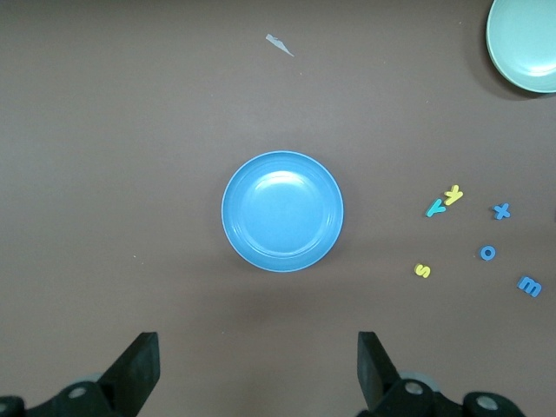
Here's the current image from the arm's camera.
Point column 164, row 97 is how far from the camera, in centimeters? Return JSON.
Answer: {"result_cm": 55.4}
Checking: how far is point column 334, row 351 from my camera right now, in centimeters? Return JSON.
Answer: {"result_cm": 59.5}
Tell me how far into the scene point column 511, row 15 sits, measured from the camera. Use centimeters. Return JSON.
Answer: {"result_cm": 53.2}
